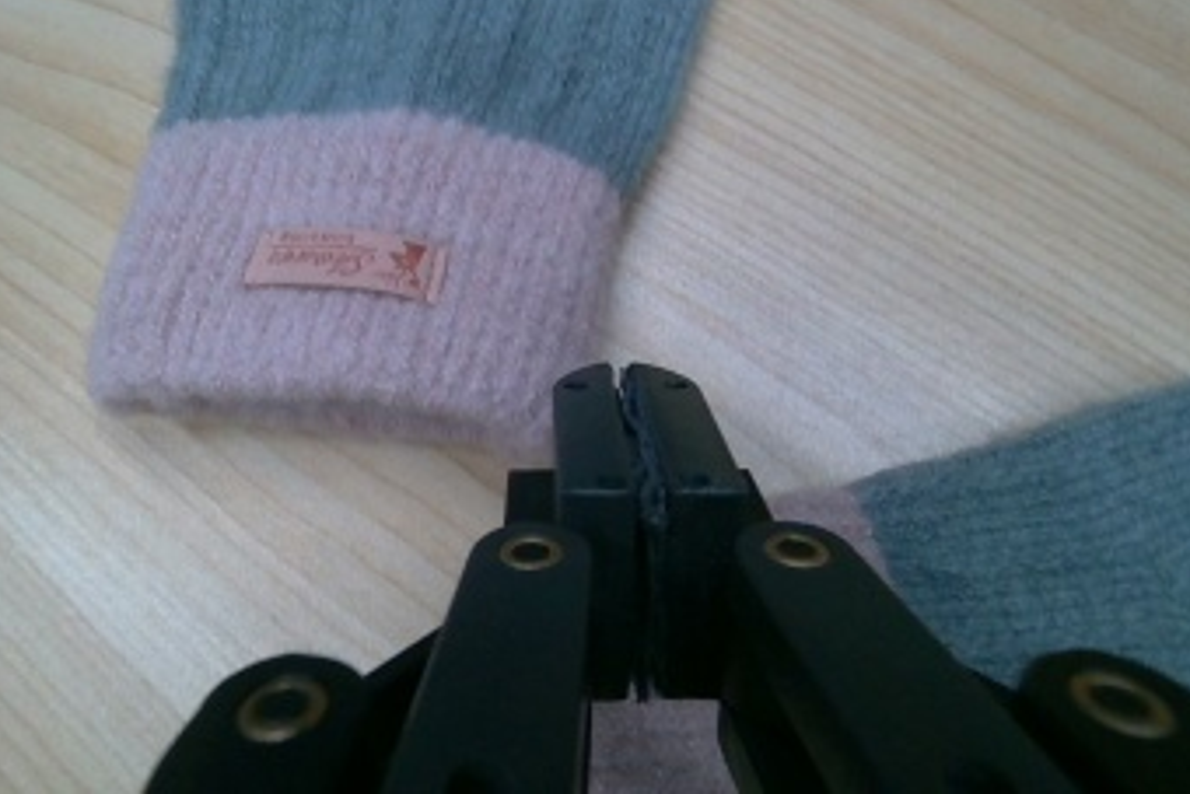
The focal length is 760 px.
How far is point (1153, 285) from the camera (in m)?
0.14
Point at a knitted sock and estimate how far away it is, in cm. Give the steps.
Location: (418, 103)
Opposite edges: (148, 153), (621, 203)
Size in the image = sqrt((621 - 148)**2 + (203 - 153)**2) = 476 px
Physical size ~ 8.2 cm
Depth = focal length * physical size / size in the image = 760 * 8.2 / 476 = 13.1 cm
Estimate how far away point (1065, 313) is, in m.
0.14
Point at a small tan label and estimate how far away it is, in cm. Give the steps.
Location: (372, 260)
Opposite edges: (255, 253), (443, 271)
Size in the image = sqrt((443 - 255)**2 + (271 - 253)**2) = 189 px
Physical size ~ 3.1 cm
Depth = focal length * physical size / size in the image = 760 * 3.1 / 189 = 12.5 cm
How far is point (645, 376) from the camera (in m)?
0.10
